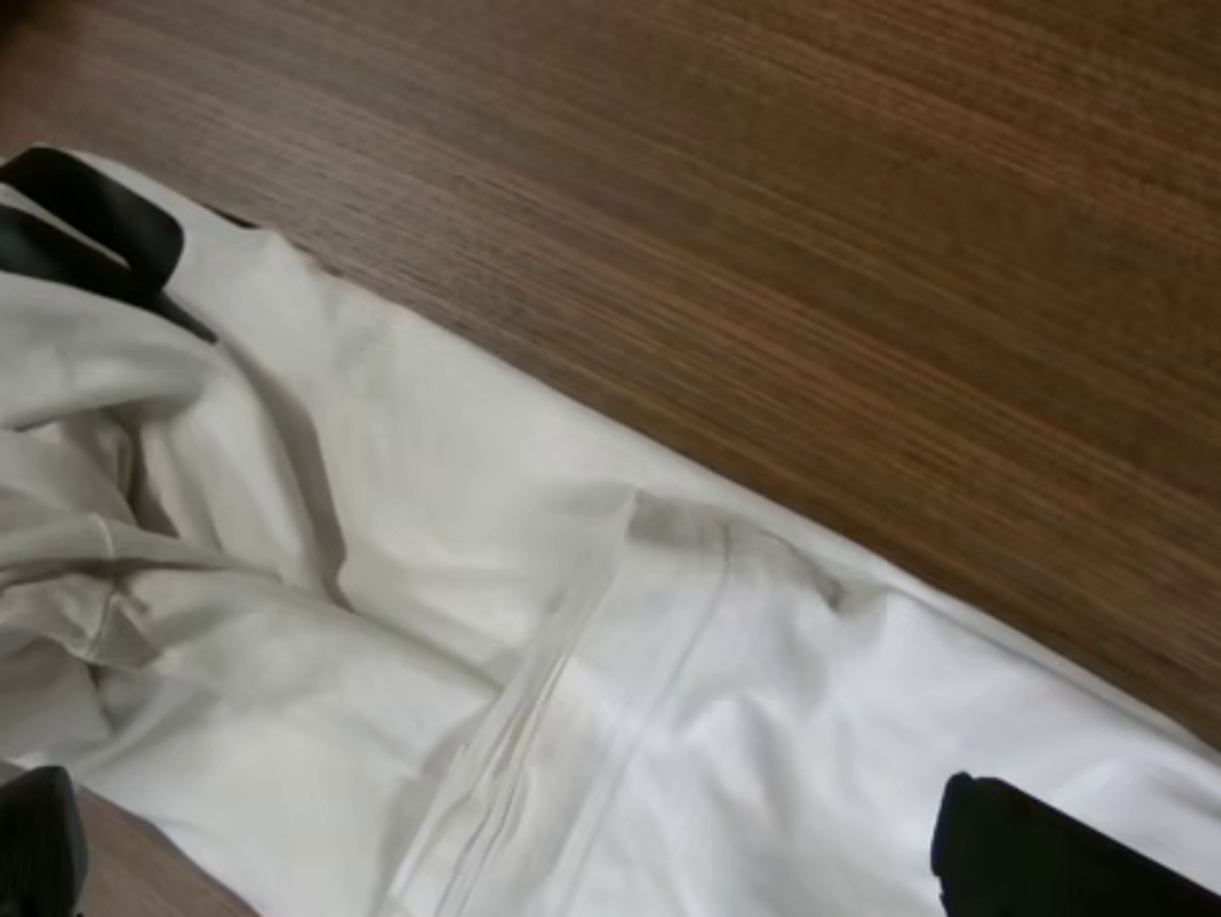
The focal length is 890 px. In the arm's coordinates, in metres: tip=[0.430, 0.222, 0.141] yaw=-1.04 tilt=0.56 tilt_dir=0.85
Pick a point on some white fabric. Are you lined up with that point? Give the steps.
White fabric: at (510, 696)
Spot straight below the gripper: (634, 675)
Offset right in the image: about -0.033 m
Offset up in the image: about -0.007 m
Image right, in the arm's axes = (cos(yaw), sin(yaw)) = (cos(-1.04), sin(-1.04)) = (0.506, -0.862)
Image up, in the arm's axes = (-sin(yaw), cos(yaw)) = (0.862, 0.506)
Move = offset right * image right + offset up * image up = -0.033 * (0.506, -0.862) + (-0.007) * (0.862, 0.506) = (-0.023, 0.025) m
Target = tip + move = (0.430, 0.222) + (-0.023, 0.025) = (0.407, 0.247) m
Length of the move = sqrt((-0.023)^2 + 0.025^2) = 0.034 m
Lined up (within 0.02 m)? 0.034 >= 0.02, so no
